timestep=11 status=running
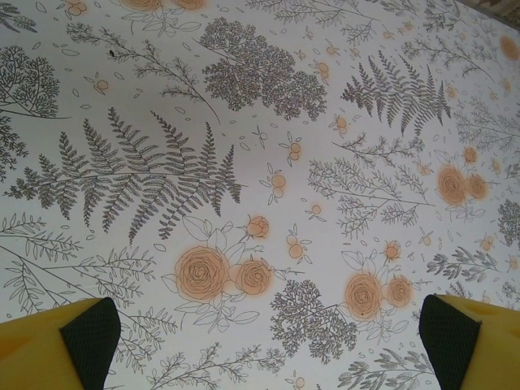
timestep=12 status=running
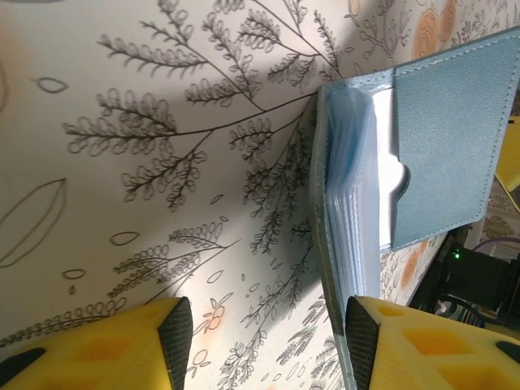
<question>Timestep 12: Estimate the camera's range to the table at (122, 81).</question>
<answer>6.8cm</answer>
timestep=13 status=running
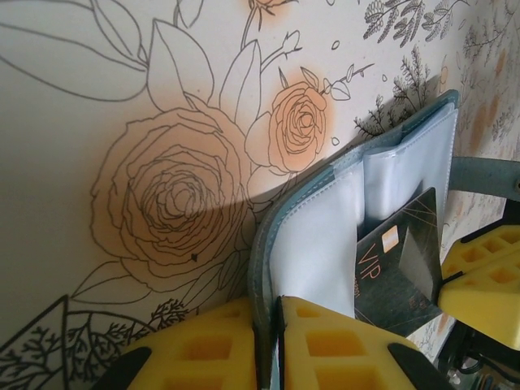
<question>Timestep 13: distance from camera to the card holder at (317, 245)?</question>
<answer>10.4cm</answer>
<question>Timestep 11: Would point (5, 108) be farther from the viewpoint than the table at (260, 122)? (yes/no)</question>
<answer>No</answer>
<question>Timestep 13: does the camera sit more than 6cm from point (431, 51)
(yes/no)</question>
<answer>Yes</answer>
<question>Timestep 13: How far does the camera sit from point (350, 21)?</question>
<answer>9.8cm</answer>
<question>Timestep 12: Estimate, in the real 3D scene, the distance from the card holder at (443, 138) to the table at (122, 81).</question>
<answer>13.3cm</answer>
